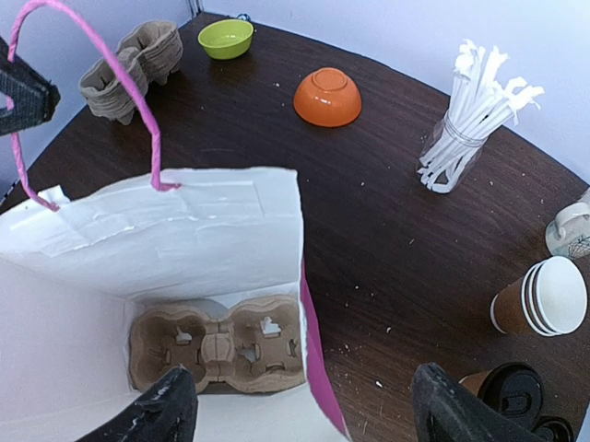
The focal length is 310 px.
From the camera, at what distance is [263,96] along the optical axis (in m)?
0.53

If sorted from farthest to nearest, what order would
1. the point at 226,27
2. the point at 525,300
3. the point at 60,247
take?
the point at 226,27 > the point at 525,300 > the point at 60,247

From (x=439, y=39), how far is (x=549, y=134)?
28.5 centimetres

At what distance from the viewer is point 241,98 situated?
0.52 metres

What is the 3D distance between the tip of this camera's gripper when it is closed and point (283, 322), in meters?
0.22

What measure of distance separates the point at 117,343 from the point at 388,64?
65.8 cm

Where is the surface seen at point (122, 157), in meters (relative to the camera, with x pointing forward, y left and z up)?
(0.474, 0.305, 0.106)

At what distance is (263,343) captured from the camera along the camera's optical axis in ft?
0.98

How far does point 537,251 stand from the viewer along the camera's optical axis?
0.40 m

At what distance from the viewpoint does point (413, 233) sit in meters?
0.41

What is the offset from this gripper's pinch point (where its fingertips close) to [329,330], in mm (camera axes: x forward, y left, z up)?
(267, -35, -80)

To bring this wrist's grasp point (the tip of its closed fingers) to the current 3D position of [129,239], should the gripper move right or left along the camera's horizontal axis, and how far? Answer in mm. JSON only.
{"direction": "left", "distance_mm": 108}

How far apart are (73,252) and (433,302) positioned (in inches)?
15.41

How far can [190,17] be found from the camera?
725 mm

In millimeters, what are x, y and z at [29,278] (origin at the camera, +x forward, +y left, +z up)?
(176, 207, -46)

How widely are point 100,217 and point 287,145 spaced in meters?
0.36

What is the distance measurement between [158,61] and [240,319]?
0.47 m

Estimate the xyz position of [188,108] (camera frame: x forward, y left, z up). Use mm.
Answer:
(517, 200, 199)

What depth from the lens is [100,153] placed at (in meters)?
0.48

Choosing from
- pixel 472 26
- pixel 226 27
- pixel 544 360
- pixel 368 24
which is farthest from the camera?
pixel 226 27

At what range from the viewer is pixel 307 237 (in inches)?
16.23

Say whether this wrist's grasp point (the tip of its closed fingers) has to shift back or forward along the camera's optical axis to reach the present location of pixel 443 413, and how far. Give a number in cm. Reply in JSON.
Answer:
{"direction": "back", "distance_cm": 2.6}

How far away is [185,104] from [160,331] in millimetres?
401

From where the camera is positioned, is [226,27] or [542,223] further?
[226,27]

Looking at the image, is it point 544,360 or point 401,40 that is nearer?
point 544,360

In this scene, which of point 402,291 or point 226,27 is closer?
point 402,291

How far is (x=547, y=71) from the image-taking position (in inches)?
14.74
